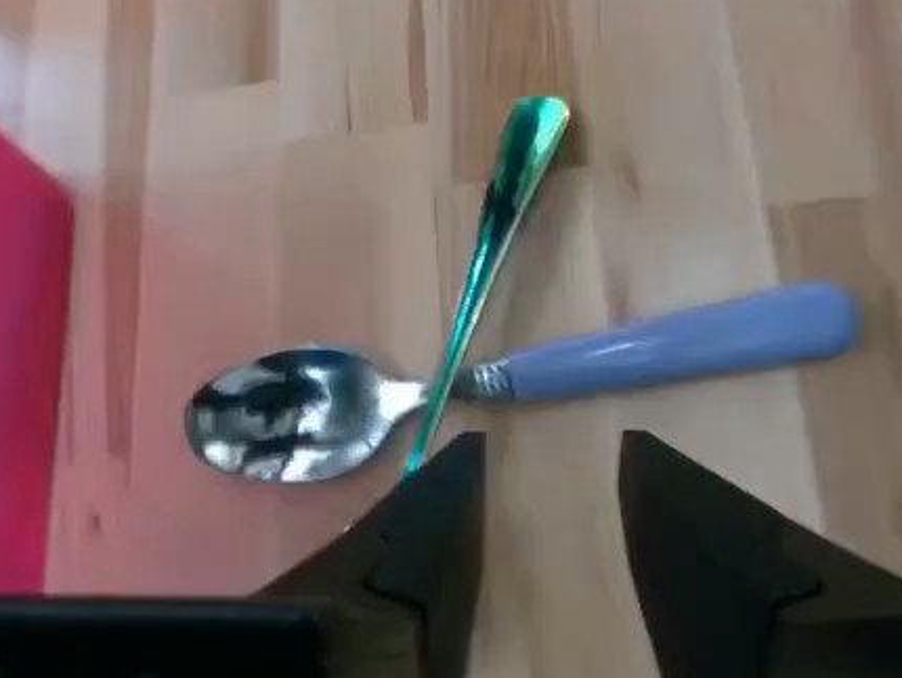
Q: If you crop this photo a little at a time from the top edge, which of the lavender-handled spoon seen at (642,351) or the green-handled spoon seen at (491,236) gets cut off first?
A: the green-handled spoon
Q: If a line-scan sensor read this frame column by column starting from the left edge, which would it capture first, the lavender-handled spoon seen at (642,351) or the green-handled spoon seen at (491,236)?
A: the green-handled spoon
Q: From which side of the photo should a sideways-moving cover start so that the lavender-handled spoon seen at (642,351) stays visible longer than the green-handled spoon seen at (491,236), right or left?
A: left
